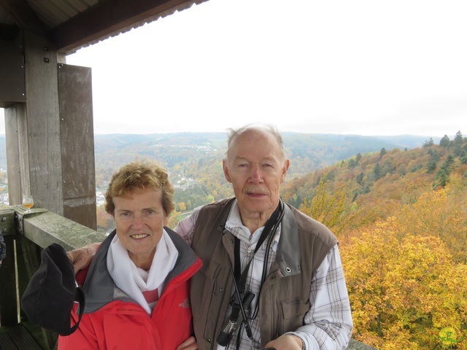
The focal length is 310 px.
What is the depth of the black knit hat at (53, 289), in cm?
101.8
